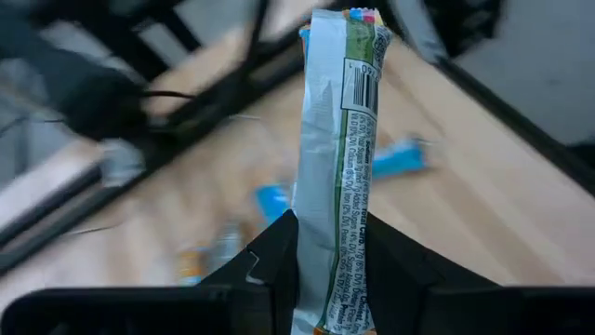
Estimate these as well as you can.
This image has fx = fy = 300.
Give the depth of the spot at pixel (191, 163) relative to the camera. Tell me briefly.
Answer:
The z-distance from the camera to the spot at pixel (191, 163) is 42.1 centimetres.
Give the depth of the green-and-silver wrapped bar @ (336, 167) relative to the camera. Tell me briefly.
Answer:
The z-distance from the camera to the green-and-silver wrapped bar @ (336, 167) is 9.3 centimetres.
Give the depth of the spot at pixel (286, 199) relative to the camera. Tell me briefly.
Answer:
The z-distance from the camera to the spot at pixel (286, 199) is 33.9 centimetres.
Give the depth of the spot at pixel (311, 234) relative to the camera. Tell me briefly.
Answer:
The z-distance from the camera to the spot at pixel (311, 234) is 9.3 centimetres.
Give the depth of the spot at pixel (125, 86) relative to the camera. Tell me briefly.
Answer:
The z-distance from the camera to the spot at pixel (125, 86) is 33.7 centimetres.
